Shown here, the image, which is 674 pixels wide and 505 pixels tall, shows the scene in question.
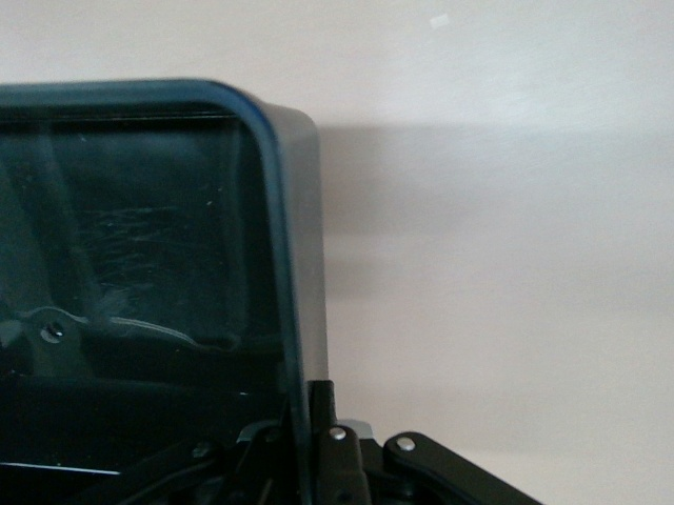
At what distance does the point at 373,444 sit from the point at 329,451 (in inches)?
0.72

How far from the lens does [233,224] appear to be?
197 millimetres

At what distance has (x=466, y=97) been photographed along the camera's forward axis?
0.27 m

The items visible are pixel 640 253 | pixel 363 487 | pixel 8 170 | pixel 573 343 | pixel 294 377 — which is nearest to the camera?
pixel 363 487

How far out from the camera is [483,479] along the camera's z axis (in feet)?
0.31

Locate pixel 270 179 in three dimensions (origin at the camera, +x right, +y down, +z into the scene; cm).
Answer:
(-1.5, -1.7, 9.0)

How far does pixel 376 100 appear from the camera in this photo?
0.897 feet

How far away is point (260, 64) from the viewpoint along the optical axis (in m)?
0.28

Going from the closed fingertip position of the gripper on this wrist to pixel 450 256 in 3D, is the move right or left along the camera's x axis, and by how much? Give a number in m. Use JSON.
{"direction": "right", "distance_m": 0.092}

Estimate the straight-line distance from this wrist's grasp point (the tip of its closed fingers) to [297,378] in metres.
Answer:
0.05

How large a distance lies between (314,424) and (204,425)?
0.13 m

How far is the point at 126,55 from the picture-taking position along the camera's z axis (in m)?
0.28

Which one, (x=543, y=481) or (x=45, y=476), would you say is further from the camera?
(x=543, y=481)

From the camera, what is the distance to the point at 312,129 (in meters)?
0.27

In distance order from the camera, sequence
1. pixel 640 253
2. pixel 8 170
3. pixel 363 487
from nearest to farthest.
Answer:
pixel 363 487 < pixel 8 170 < pixel 640 253

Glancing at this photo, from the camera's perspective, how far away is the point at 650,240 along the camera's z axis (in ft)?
0.92

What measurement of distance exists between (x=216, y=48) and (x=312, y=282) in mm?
218

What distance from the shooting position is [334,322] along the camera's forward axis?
0.33 metres

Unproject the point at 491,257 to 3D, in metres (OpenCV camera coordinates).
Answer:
(0.110, 0.002, 0.296)

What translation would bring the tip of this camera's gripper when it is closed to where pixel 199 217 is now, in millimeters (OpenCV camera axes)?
(-58, -78, 35)

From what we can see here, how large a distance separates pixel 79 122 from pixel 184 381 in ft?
0.48

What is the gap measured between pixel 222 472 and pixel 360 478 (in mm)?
39

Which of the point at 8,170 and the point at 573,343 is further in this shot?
the point at 573,343

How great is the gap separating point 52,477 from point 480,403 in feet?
0.97

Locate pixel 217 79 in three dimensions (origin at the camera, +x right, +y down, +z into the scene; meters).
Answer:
(-0.086, -0.123, 0.284)

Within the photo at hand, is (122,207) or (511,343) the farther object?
(511,343)

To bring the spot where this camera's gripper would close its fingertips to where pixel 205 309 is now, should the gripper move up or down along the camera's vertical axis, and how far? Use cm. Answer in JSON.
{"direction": "up", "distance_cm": 3.0}
